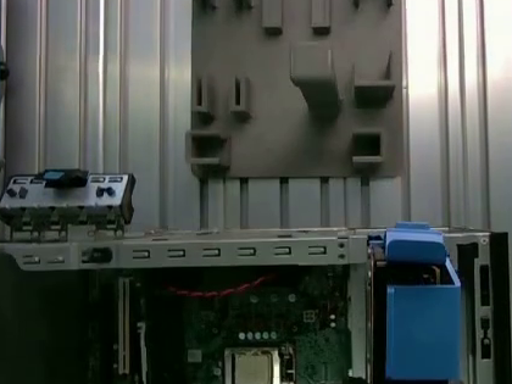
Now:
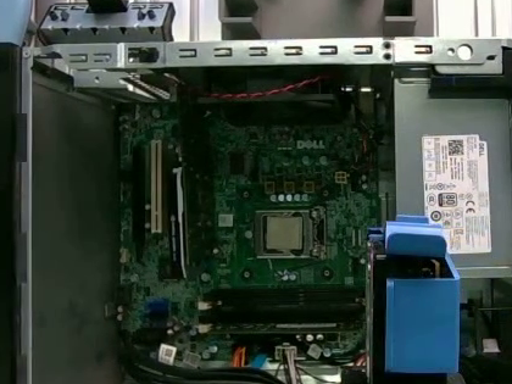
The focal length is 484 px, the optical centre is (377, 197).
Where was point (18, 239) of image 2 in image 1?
out of view
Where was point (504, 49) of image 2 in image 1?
[459, 246]
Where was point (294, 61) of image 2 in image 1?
[247, 262]
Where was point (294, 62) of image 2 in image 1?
[247, 264]
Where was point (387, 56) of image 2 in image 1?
[340, 256]
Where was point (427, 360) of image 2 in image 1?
moved
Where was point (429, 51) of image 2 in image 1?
hidden
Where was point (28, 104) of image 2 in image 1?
out of view
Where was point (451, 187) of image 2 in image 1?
hidden
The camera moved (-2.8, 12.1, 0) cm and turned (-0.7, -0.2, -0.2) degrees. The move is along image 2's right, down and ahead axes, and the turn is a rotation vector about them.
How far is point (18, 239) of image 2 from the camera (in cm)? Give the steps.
In image 1: out of view, so can't triangulate
Depth by eye ≈ 29.7 cm
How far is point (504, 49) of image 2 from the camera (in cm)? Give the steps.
In image 1: (459, 246)
Lens distortion: small
Corrected for the turn = (459, 246) rotated by (0.7, 0.2, 0.2) degrees = (460, 240)
Shift in y = 240 - 49 = 191 px
Pixels from centre = 240 - 197 = 43 px
Depth = (focal length · move down - pixels from centre · move ahead) / shift = (484 · 12.1 - 43 · 0) / 191 = (5856.4 - 0) / 191 = 5856.4 / 191 = 30.7 cm
